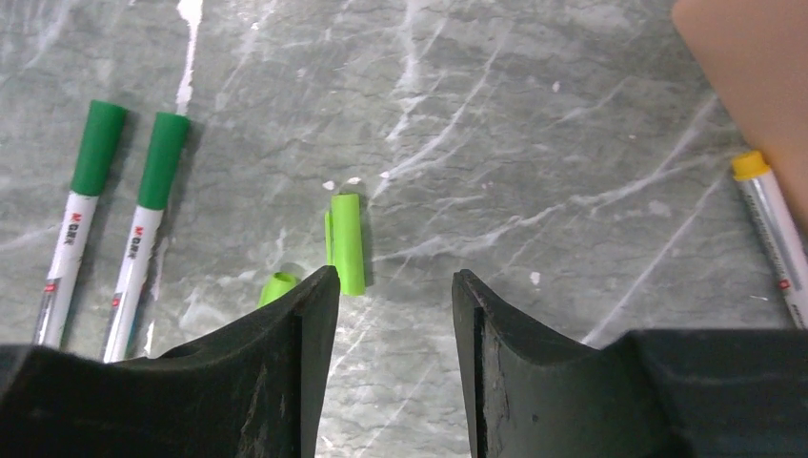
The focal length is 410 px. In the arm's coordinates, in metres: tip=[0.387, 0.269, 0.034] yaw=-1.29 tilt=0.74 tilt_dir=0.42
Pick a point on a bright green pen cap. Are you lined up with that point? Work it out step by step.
Bright green pen cap: pixel (108, 114)
Going straight down, the gripper lands at: (405, 262)
Gap right in the image ~ -0.123 m
Gap up in the image ~ 0.061 m
Image right, in the arm's axes = (cos(yaw), sin(yaw)) = (cos(-1.29), sin(-1.29)) = (0.277, -0.961)
Image up, in the arm's axes = (-sin(yaw), cos(yaw)) = (0.961, 0.277)
Move = gap right * image right + gap up * image up = -0.123 * (0.277, -0.961) + 0.061 * (0.961, 0.277) = (0.025, 0.135) m
Target = tip + move = (0.387, 0.269) + (0.025, 0.135) = (0.412, 0.404) m
Distance to move = sqrt(0.025**2 + 0.135**2) = 0.137 m
Lined up (within 0.02 m)? 0.137 >= 0.02, so no
